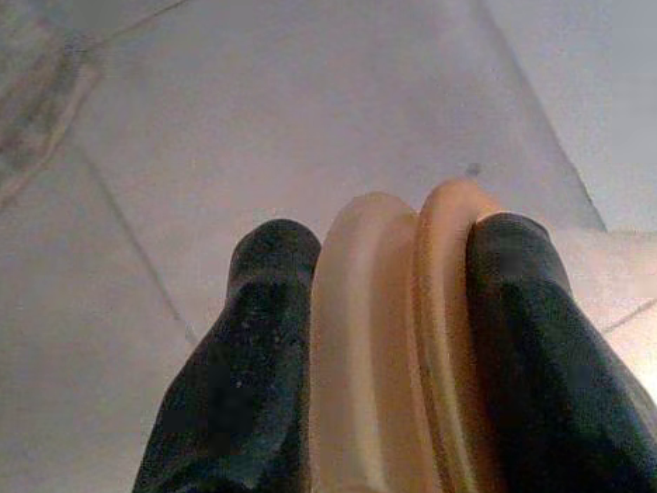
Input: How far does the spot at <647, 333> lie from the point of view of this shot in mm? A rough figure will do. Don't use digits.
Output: Six hundred seventy-nine millimetres.
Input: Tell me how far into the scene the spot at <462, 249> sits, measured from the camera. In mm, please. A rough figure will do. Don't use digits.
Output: Eighty-seven millimetres.
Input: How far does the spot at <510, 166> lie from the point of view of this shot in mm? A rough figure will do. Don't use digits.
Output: Six hundred sixty-three millimetres.
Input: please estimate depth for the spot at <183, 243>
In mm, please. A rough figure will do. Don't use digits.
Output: Six hundred seventy-six millimetres.
